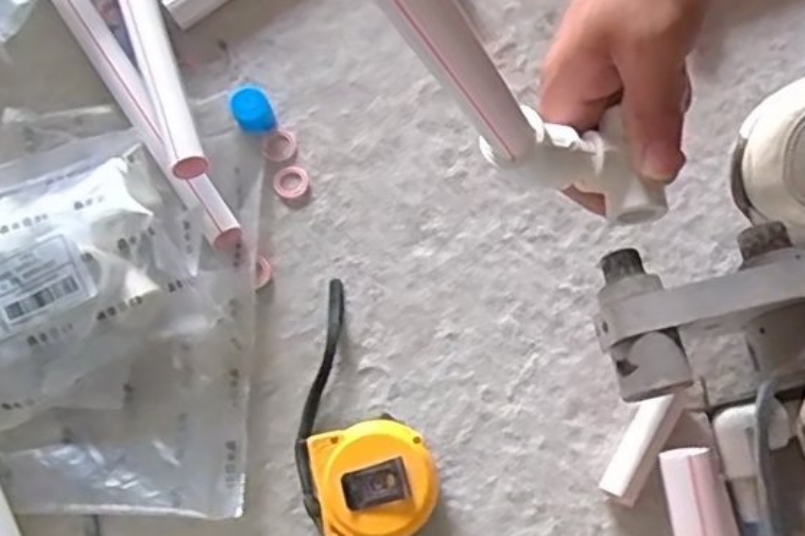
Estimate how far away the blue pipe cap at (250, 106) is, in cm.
50.4
